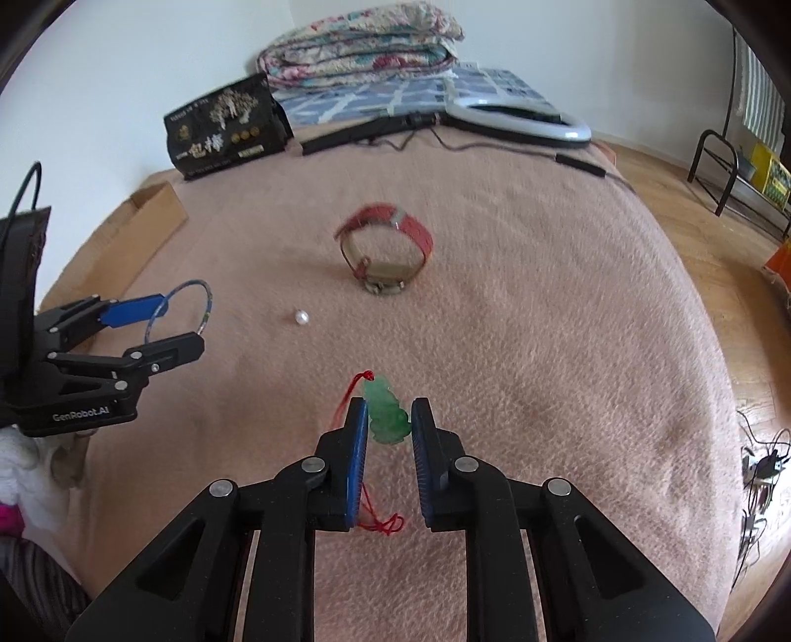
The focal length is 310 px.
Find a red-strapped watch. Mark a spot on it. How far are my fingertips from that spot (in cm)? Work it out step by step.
Where the fingertips would meet: at (391, 412), depth ≈ 12.9 cm
Red-strapped watch: at (380, 277), depth ≈ 20.1 cm
Forward = object depth - fingertip depth = 20.1 - 12.9 = 7.2 cm
Right of the fingertips ≈ -0.7 cm
Down from the fingertips ≈ -7.0 cm
Distance = √(forward² + right² + down²) = √(7.2² + (-0.7)² + (-7.0)²) = 10.1 cm
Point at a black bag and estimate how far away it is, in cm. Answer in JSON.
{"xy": [237, 123], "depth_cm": 37.1}
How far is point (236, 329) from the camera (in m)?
0.20
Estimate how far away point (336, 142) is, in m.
0.38
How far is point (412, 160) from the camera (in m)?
0.32
